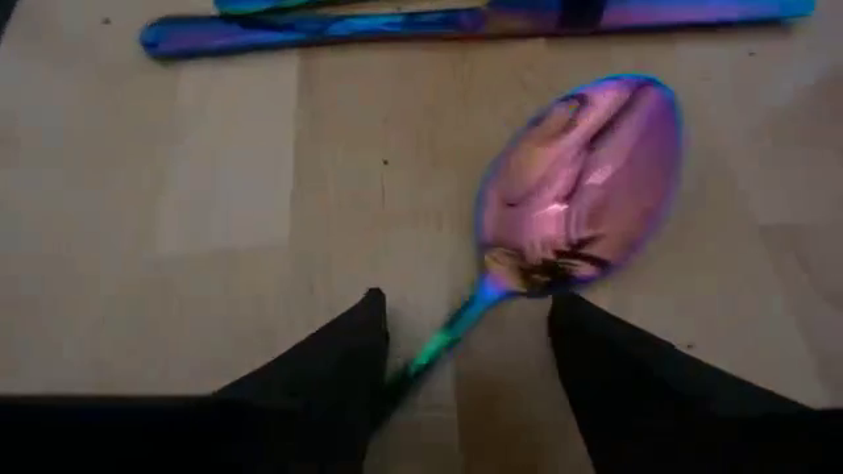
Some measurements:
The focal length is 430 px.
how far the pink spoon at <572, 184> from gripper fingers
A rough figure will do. 40 millimeters.
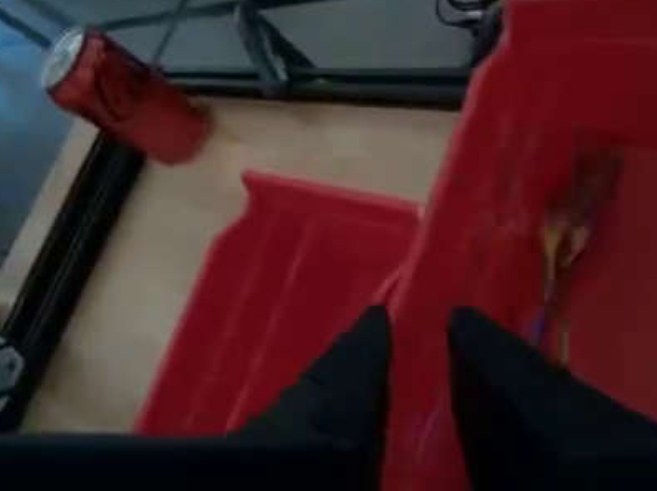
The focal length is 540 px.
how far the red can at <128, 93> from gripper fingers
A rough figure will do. 373 millimeters.
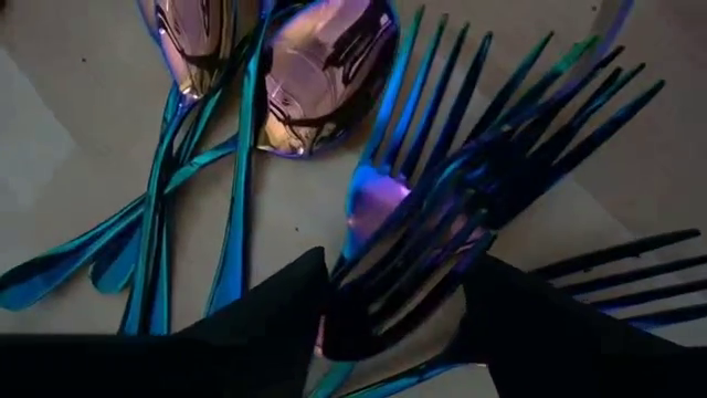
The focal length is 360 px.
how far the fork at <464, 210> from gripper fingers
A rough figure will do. 28 millimeters.
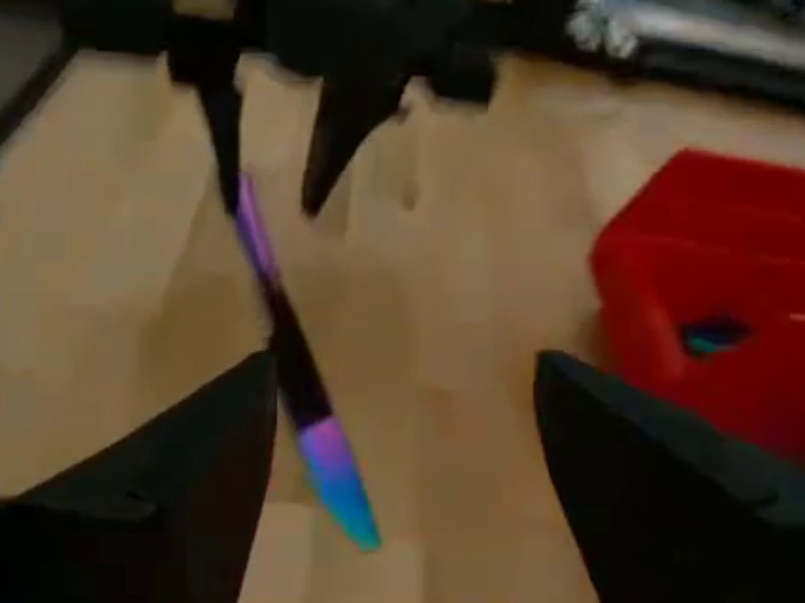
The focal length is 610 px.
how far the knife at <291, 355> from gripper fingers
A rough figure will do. 183 millimeters.
